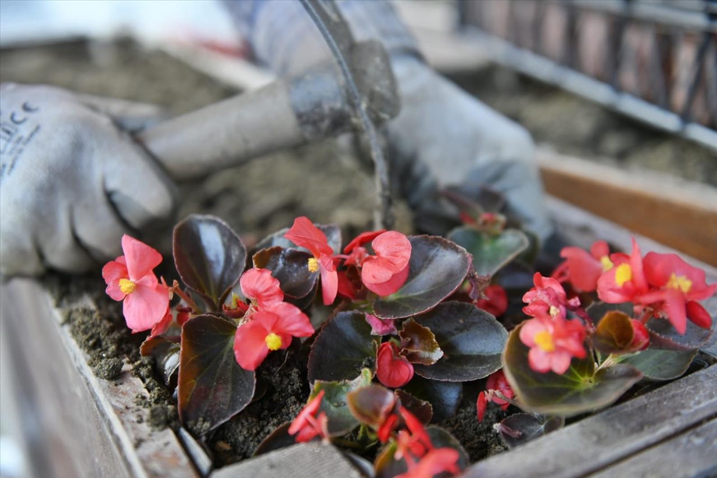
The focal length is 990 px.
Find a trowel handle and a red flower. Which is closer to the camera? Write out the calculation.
Trowel handle: at (273, 117), depth ≈ 49.4 cm
Red flower: at (137, 285), depth ≈ 40.1 cm
Comparison: 40.1 < 49.4
Closer: red flower
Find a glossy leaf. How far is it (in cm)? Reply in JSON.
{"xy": [566, 385], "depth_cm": 37.5}
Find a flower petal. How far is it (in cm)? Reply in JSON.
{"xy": [251, 343], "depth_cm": 38.0}
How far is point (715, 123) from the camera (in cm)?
64.1
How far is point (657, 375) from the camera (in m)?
0.399
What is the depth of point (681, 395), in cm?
38.9
